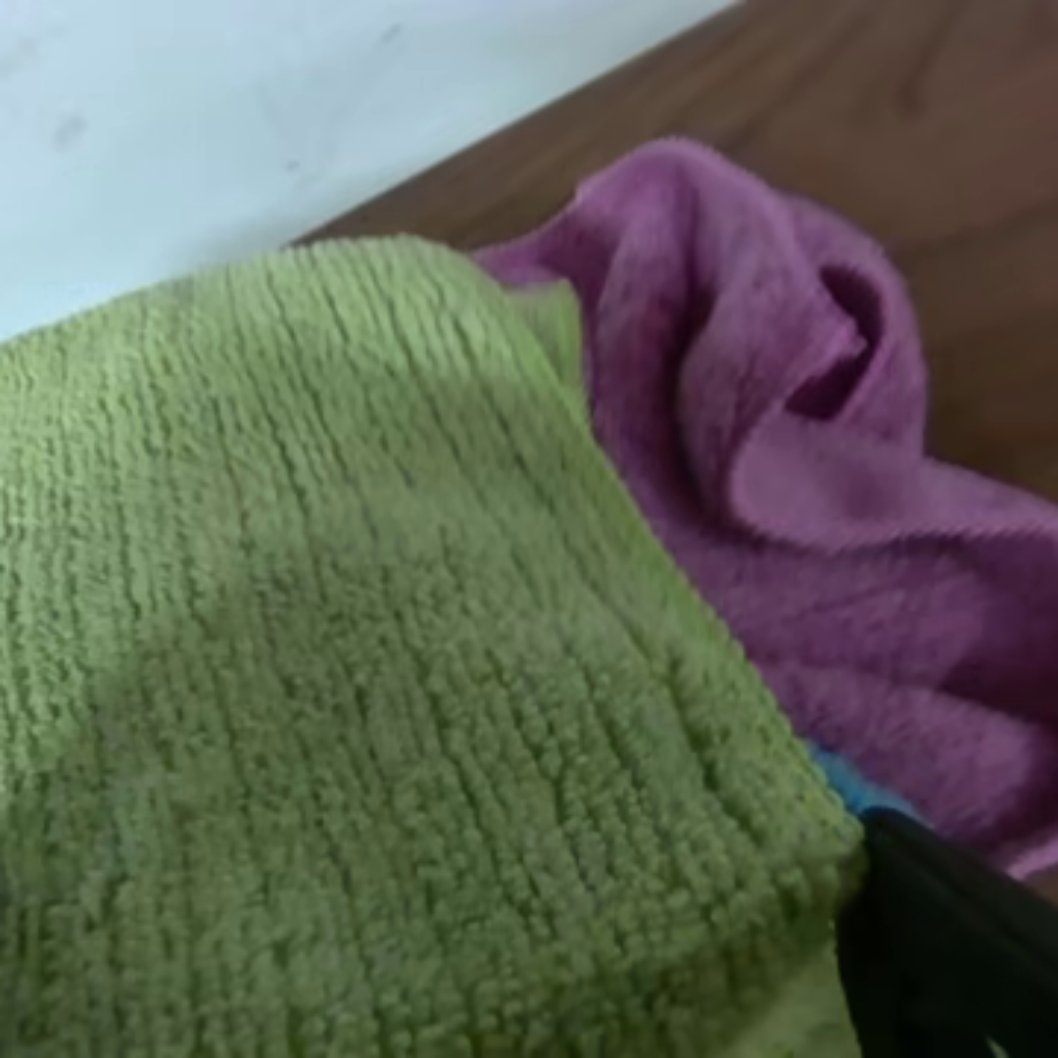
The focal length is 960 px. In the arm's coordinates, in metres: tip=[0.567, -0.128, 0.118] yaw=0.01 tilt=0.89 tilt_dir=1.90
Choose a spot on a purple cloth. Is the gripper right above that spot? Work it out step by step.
Purple cloth: at (856, 498)
Going straight down, the gripper lands at: (406, 874)
Gap right in the image ≈ 0.055 m
Gap up in the image ≈ 0.066 m
Image right, in the arm's axes = (cos(yaw), sin(yaw)) = (cos(0.01), sin(0.01)) = (1.000, 0.010)
Image up, in the arm's axes = (-sin(yaw), cos(yaw)) = (-0.010, 1.000)
Move = gap right · image right + gap up · image up = 0.055 · (1.000, 0.010) + 0.066 · (-0.010, 1.000) = (0.054, 0.067) m
Goal = tip + move = (0.567, -0.128) + (0.054, 0.067) = (0.621, -0.061) m
Length of the move = √(0.054² + 0.067²) = 0.086 m
Lined up (within 0.02 m)? 0.086 ≥ 0.02, so no
